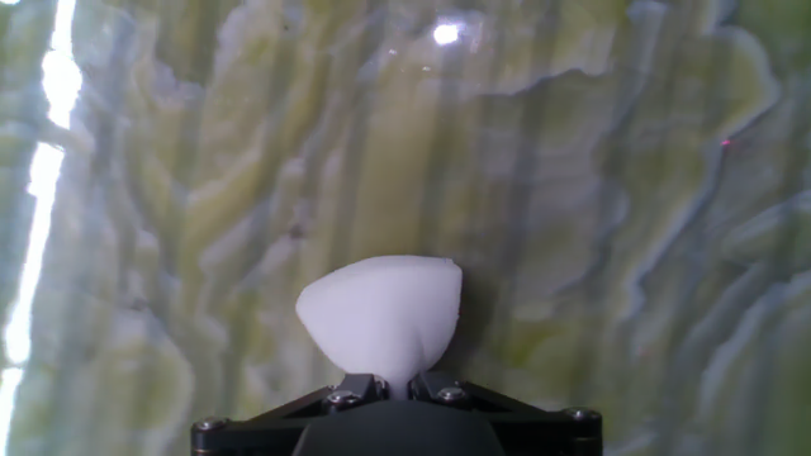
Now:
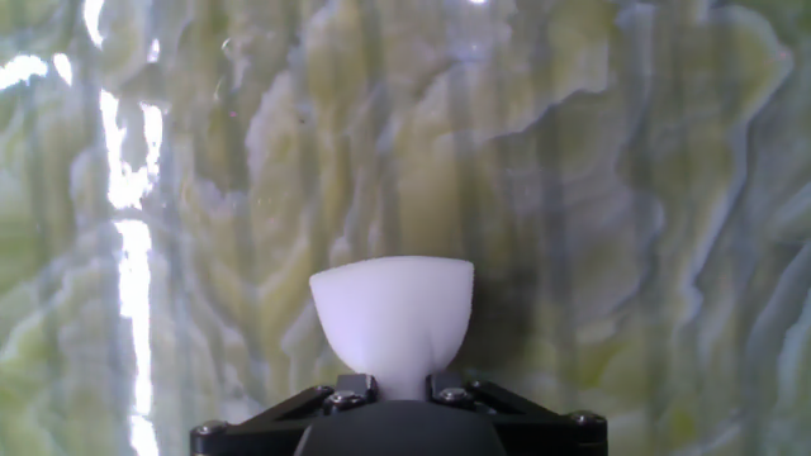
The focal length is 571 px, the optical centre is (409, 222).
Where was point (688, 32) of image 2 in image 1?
[689, 39]
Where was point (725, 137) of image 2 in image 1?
[700, 148]
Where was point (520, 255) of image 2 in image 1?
[479, 219]
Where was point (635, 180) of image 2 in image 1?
[608, 170]
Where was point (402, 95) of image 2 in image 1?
[397, 28]
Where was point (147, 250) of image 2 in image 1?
[76, 124]
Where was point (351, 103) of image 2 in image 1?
[342, 22]
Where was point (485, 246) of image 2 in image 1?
[446, 202]
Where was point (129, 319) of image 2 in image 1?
[34, 199]
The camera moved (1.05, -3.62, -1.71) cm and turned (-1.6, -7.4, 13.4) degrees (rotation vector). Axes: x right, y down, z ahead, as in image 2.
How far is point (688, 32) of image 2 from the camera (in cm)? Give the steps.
In image 1: (689, 39)
Lens distortion: small
With the camera's turn undone = (689, 39) rotated by (1.6, 7.4, -13.4) degrees = (732, -67)
Shift in y = -67 - 32 = -99 px
Pixels from centre = -67 - 222 = -289 px
Depth = (focal length * move down - pixels from centre * move ahead) / shift = (571 * (-3.62) - (-289) * (-1.71)) / (-99) = (-2067.02 - 494.19) / (-99) = -2561.21 / (-99) = 25.9 cm
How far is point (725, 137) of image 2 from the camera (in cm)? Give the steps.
In image 1: (700, 148)
Lens distortion: small
With the camera's turn undone = (700, 148) rotated by (1.6, 7.4, -13.4) degrees = (771, 45)
Shift in y = 45 - 137 = -92 px
Pixels from centre = 45 - 222 = -177 px
Depth = (focal length * move down - pixels from centre * move ahead) / shift = (571 * (-3.62) - (-177) * (-1.71)) / (-92) = (-2067.02 - 302.67) / (-92) = -2369.69 / (-92) = 25.8 cm
